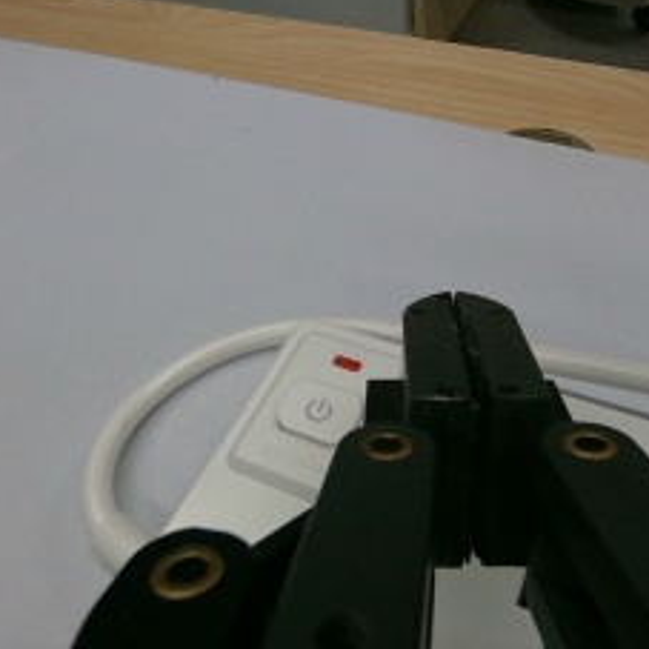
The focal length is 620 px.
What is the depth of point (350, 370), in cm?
14.2
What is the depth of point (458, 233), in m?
0.208
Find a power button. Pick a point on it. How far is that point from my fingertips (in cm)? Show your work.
Where the fingertips would meet: at (447, 353), depth ≈ 11.2 cm
Power button: at (318, 407), depth ≈ 13.6 cm
Ahead = object depth − fingertip depth = 13.6 − 11.2 = 2.4 cm
Right of the fingertips ≈ -2.6 cm
Down from the fingertips ≈ 1.4 cm
Distance = √(ahead² + right² + down²) = √(2.4² + (-2.6)² + 1.4²) = 3.8 cm
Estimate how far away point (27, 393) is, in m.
0.177
